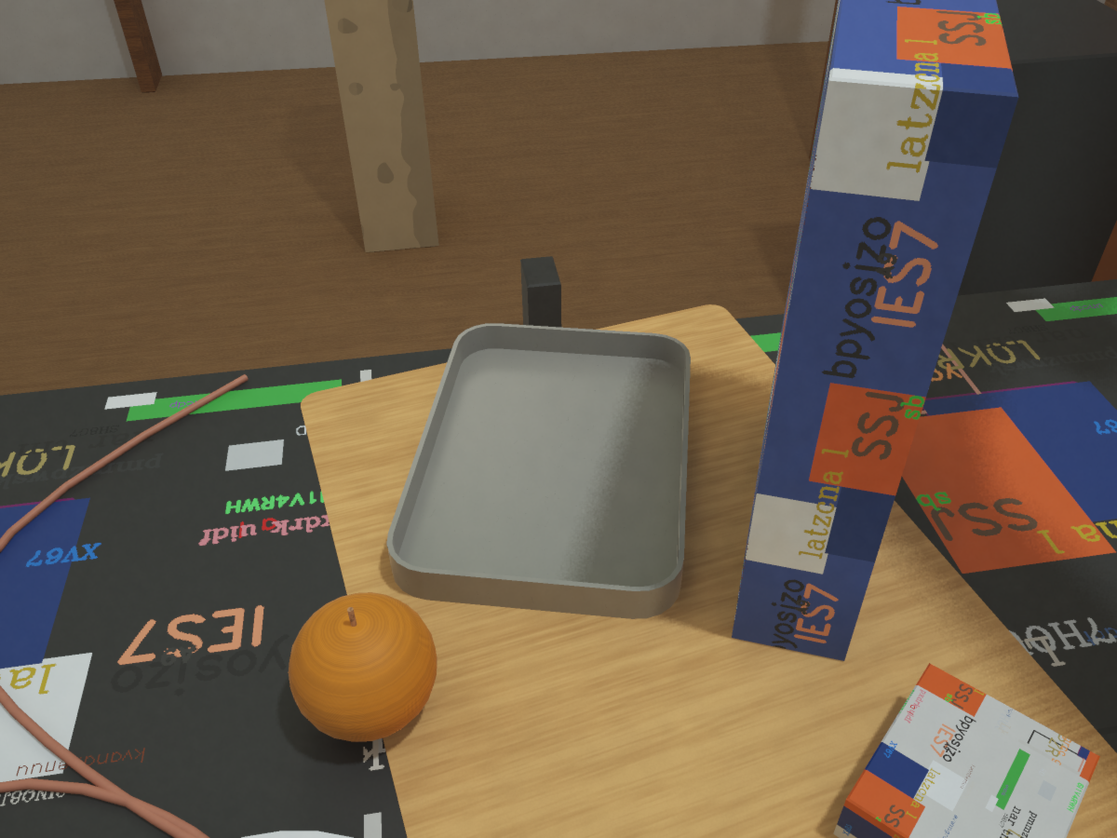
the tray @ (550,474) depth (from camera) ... 55.5 centimetres.
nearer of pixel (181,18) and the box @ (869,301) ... The box @ (869,301).
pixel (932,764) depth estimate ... 38.7 centimetres.
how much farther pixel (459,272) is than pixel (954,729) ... 207.5 centimetres.
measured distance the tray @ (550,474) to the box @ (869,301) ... 25.9 centimetres.
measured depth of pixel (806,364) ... 35.7 centimetres.
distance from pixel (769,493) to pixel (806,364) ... 6.9 centimetres.
